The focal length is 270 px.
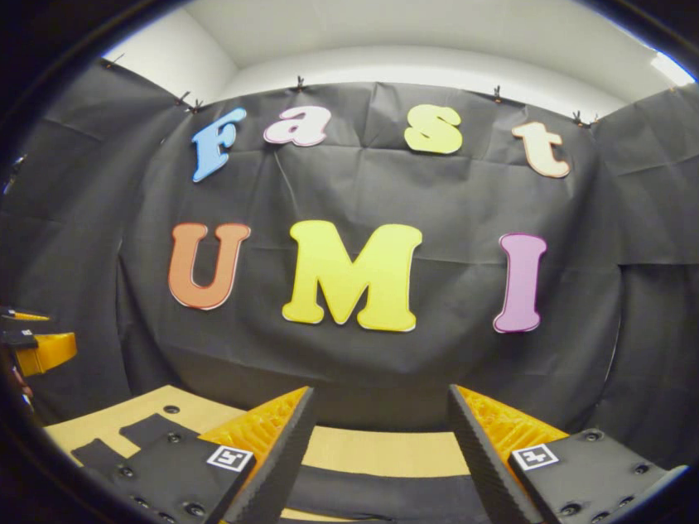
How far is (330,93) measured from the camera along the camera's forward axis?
752mm

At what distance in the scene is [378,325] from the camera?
0.577 meters

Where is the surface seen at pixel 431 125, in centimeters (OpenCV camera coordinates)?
(23.6, -49.0, 69.8)

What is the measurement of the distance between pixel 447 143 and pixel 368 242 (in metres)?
0.427

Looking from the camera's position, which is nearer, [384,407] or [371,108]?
[384,407]

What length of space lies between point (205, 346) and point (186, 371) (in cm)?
12.7

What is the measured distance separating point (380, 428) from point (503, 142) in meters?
1.017

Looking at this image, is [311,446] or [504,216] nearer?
[311,446]

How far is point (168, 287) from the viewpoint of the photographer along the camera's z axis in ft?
2.112

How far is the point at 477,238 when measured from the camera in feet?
1.967

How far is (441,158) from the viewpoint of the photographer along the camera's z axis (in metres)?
0.663

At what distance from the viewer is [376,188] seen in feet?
2.147

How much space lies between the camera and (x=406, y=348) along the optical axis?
0.559m

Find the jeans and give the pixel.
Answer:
(379, 507)

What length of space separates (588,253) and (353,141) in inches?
31.35

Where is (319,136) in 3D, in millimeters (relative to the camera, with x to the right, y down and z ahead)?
(-100, -426, 709)

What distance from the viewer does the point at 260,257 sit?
2.131 ft
